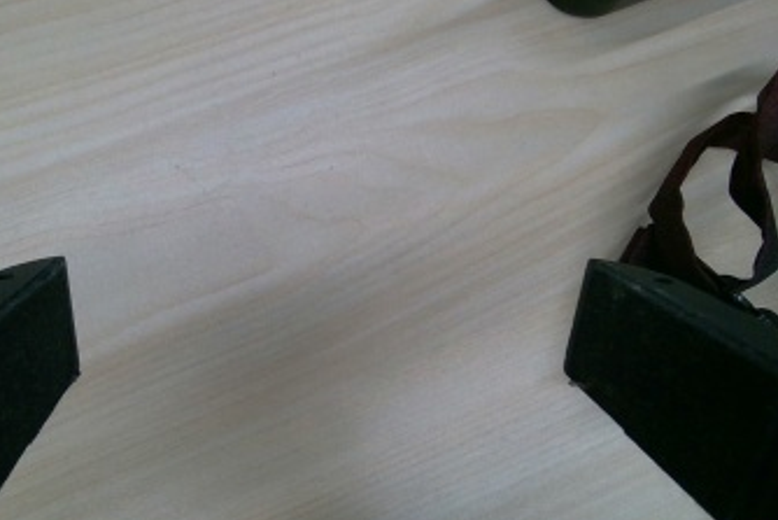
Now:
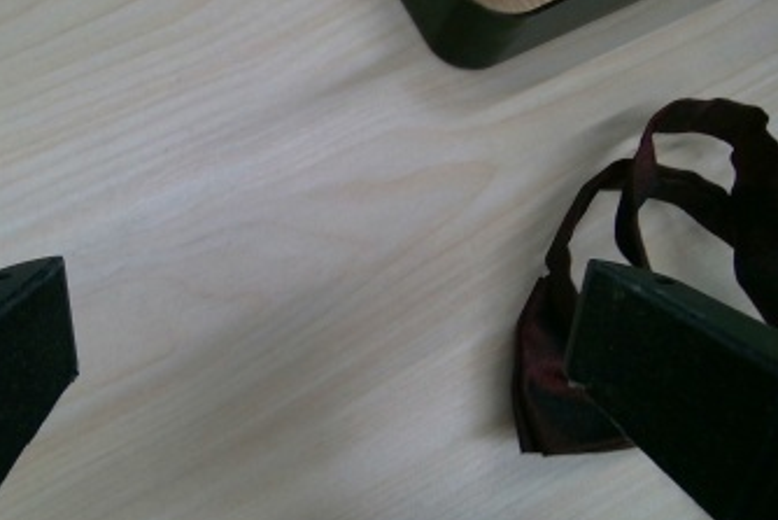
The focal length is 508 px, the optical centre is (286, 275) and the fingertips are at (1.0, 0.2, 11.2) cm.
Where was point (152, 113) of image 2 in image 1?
[260, 37]
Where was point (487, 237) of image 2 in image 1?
[589, 183]
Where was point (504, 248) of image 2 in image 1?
[605, 195]
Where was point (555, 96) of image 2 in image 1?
[667, 50]
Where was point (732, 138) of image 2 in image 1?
out of view
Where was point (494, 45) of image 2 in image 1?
out of view
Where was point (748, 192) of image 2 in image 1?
out of view
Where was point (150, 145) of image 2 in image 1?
[257, 68]
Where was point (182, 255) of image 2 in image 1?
[284, 176]
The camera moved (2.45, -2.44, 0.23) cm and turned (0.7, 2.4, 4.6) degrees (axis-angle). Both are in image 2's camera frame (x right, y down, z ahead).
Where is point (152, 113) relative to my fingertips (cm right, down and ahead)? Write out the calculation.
Same point in image 1: (260, 37)
Lens distortion: small
With the camera's turn undone = (260, 37) rotated by (-0.7, -2.4, -4.6) degrees = (220, 47)
Disparity in x = 220 - 152 = 68 px
Pixels from centre = 220 - 286 = -66 px
Depth = (focal length * move right - pixels from centre * move ahead) / disparity = (508 * 2.45 - (-66) * 0.23) / 68 = (1244.6 - (-15.18)) / 68 = 1259.78 / 68 = 18.5 cm
Right of the camera = (x - centre x) * depth / focal length = (152 - 286) * 18.5 / 508 = -4.9 cm
Down from the camera = (y - centre y) * depth / focal length = (113 - 275) * 18.5 / 508 = -5.9 cm
From the fingertips = (right, down, depth) - fingertips = (-4.9, -5.9, 18.5) - (1.0, 0.2, 11.2) = (-5.9, -6.1, 7.3) cm
Would the fingertips close on that exact spot? no
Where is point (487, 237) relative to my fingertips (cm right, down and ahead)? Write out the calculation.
Same point in image 1: (589, 183)
Lens distortion: small
With the camera's turn undone = (589, 183) rotated by (-0.7, -2.4, -4.6) degrees = (552, 169)
Disparity in y = 169 - 237 = -68 px
Pixels from centre = 169 - 275 = -106 px
Depth = (focal length * move down - pixels from centre * move ahead) / disparity = (508 * (-2.44) - (-106) * 0.23) / (-68) = (-1239.52 - (-24.38)) / (-68) = -1215.14 / (-68) = 17.9 cm
Right of the camera = (x - centre x) * depth / focal length = (487 - 286) * 17.9 / 508 = 7.1 cm
Down from the camera = (y - centre y) * depth / focal length = (237 - 275) * 17.9 / 508 = -1.3 cm
From the fingertips = (right, down, depth) - fingertips = (7.1, -1.3, 17.9) - (1.0, 0.2, 11.2) = (6.1, -1.5, 6.7) cm
Would the fingertips close on that exact spot? no
